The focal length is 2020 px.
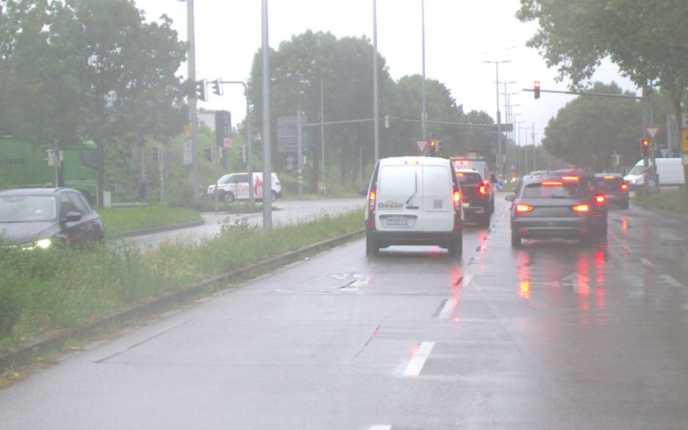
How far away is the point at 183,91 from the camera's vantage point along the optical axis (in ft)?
249

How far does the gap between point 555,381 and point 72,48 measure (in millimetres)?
49293

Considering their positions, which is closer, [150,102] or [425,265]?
[425,265]

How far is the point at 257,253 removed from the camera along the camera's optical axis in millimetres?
28296

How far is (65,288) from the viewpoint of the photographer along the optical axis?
58.0ft

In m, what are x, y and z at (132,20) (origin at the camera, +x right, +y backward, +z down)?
(-7.95, -76.35, -7.29)

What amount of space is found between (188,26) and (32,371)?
2442 inches

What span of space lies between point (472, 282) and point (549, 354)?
18175 mm

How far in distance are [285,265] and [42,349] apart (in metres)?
14.4

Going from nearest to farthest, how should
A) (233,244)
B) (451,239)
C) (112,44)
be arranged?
(233,244) → (451,239) → (112,44)

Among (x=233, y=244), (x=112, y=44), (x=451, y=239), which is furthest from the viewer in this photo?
(x=112, y=44)

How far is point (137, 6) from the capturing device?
7630cm

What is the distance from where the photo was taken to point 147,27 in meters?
76.5

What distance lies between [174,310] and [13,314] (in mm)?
5760

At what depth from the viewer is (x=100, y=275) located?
2055 cm

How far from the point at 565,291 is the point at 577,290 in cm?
24

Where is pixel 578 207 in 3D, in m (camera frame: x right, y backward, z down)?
(4.77, -40.93, -0.14)

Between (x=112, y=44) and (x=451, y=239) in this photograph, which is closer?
(x=451, y=239)

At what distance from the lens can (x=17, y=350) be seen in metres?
15.5

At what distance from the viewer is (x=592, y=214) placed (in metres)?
40.8

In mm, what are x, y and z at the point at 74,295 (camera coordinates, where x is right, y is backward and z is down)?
(-2381, -17928, 708)

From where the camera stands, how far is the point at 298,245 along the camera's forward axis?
3332cm

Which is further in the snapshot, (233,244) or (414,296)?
(414,296)
